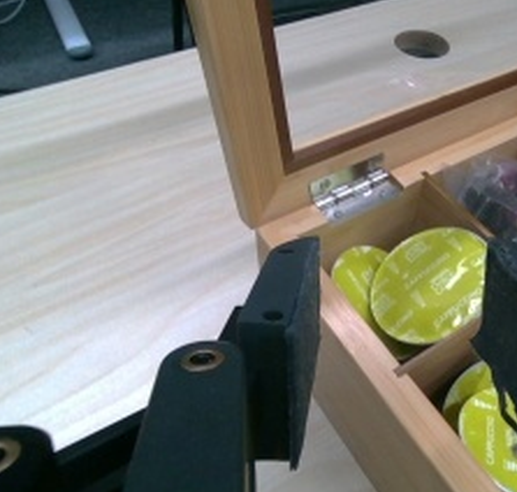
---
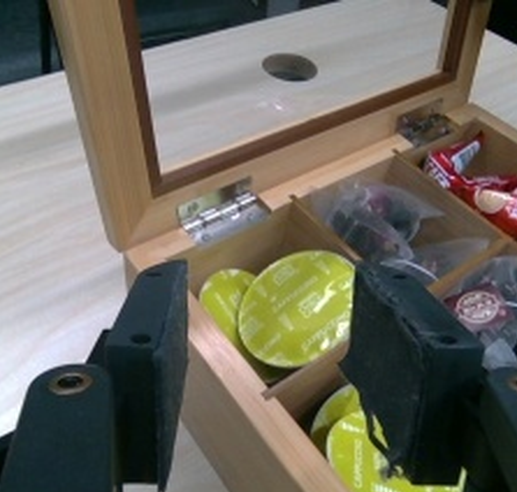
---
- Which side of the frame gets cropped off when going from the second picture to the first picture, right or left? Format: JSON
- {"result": "right"}
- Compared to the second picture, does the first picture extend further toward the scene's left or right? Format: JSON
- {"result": "left"}
